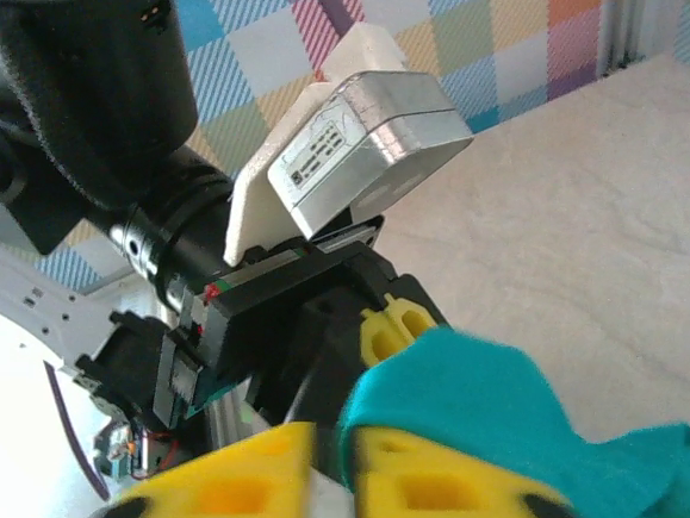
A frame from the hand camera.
Along the viewing direction, how far away is the spot at pixel (197, 314) (centimeters)? Answer in a sentence.
I'd say 13.4 centimeters.
What's the depth of the spot at pixel (508, 232) in this frame (centimeters)? Tell me briefly.
Approximately 55.3 centimeters.
Tell me the distance from the viewpoint to the spot at pixel (602, 254). Answer in centimeters. Answer in a sentence.
The spot at pixel (602, 254) sits about 49.4 centimeters away.
Camera-to-spot at pixel (411, 91) range (centimeters)? Answer in a sentence.
It's about 11.9 centimeters away.
Where along the depth axis is the spot at pixel (387, 185), counting from the camera (centimeters)? Answer in a sentence.
The spot at pixel (387, 185) sits about 12.9 centimeters away.
camera to the spot at pixel (620, 75) distance pls
Answer in centimeters. Tell me briefly.
Approximately 69.7 centimeters.
I want to know how far the spot at pixel (166, 405) is from the camera. Answer in centimeters. Answer in a sentence.
Its depth is about 15.3 centimeters.
